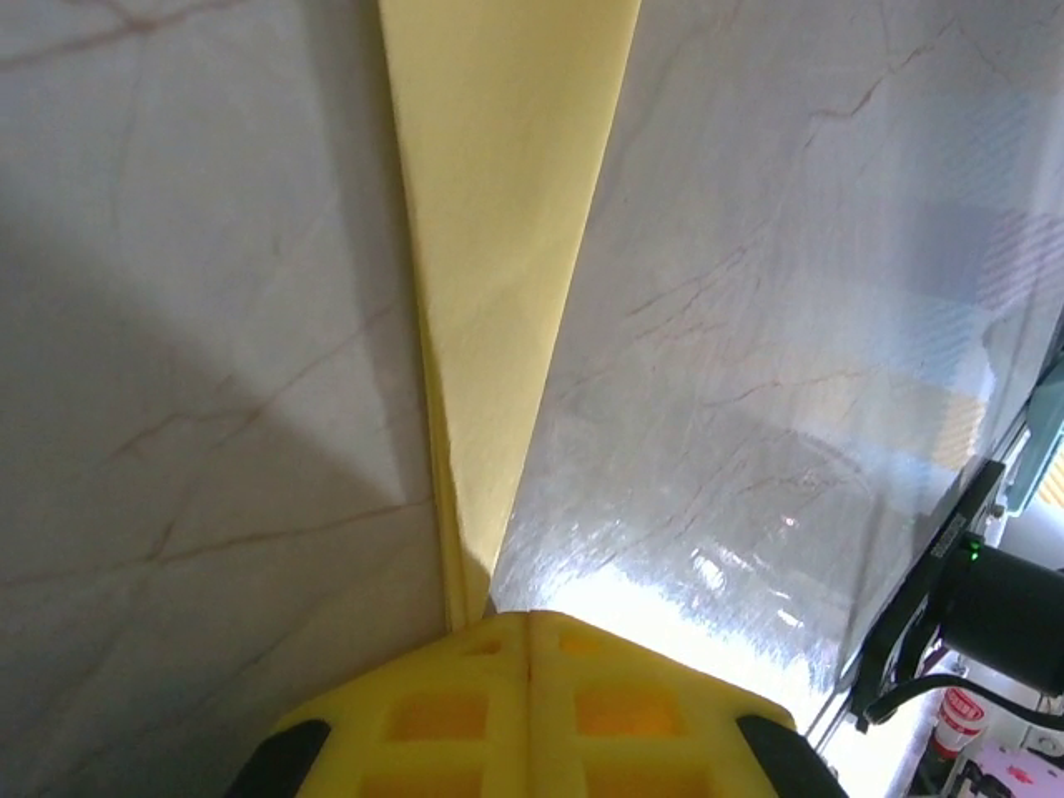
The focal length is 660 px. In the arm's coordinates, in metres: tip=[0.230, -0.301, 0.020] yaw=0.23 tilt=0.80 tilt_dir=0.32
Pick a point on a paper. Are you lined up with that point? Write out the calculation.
Paper: pixel (504, 83)
Spot straight below the gripper: (511, 636)
Error right in the image ≈ -0.004 m
Error up in the image ≈ 0.073 m
Image right, in the arm's axes = (cos(yaw), sin(yaw)) = (cos(0.23), sin(0.23)) = (0.974, 0.228)
Image up, in the arm's axes = (-sin(yaw), cos(yaw)) = (-0.228, 0.974)
Move = error right × image right + error up × image up = -0.004 × (0.974, 0.228) + 0.073 × (-0.228, 0.974) = (-0.021, 0.070) m
New position = tip + move = (0.230, -0.301) + (-0.021, 0.070) = (0.209, -0.231) m
Distance to move = √((-0.021)² + 0.070²) = 0.073 m
Lined up (within 0.02 m)? 0.073 ≥ 0.02, so no
